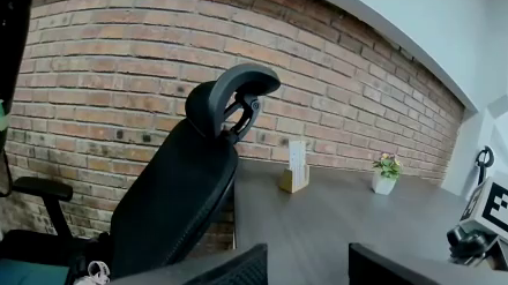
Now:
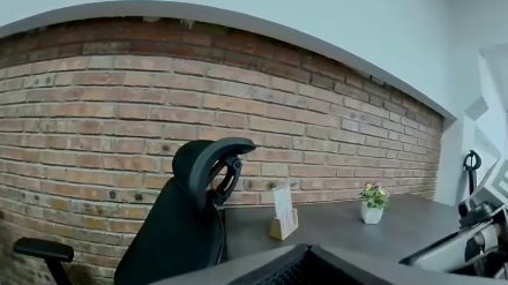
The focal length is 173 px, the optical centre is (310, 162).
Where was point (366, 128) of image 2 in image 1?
[387, 100]
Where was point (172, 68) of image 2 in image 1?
[197, 9]
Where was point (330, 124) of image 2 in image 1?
[353, 88]
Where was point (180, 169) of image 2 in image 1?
[193, 107]
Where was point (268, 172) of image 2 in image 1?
[283, 127]
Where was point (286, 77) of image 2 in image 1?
[314, 33]
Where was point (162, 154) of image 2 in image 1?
[176, 95]
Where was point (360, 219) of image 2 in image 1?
[371, 189]
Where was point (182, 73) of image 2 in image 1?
[207, 15]
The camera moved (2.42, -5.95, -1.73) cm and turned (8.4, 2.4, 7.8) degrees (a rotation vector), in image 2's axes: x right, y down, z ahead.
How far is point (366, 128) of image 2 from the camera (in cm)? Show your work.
In image 1: (387, 100)
Lens distortion: too large to triangulate
Depth by eye: about 88.6 cm
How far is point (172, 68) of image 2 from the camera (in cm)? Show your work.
In image 1: (197, 9)
Lens distortion: too large to triangulate
Depth by eye: about 46.0 cm
